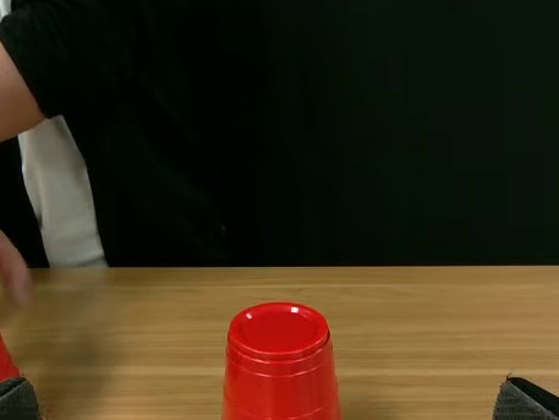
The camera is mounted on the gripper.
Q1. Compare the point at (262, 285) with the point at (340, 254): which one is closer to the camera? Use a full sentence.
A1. Out of the point at (262, 285) and the point at (340, 254), closest to the camera is the point at (262, 285).

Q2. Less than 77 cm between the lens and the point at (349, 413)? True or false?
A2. True.

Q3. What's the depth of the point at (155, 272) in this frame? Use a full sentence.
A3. The estimated depth of the point at (155, 272) from the camera is 63.8 cm.

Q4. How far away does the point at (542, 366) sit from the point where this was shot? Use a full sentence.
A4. The range from the camera to the point at (542, 366) is 42.7 cm.

